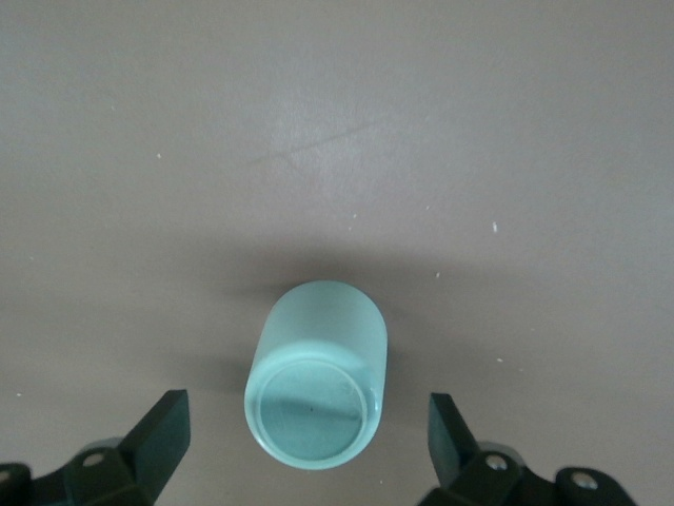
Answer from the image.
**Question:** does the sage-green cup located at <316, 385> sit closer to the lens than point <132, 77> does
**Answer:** Yes

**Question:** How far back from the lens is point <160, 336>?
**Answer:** Approximately 0.245 m

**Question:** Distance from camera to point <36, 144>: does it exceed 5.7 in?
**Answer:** Yes

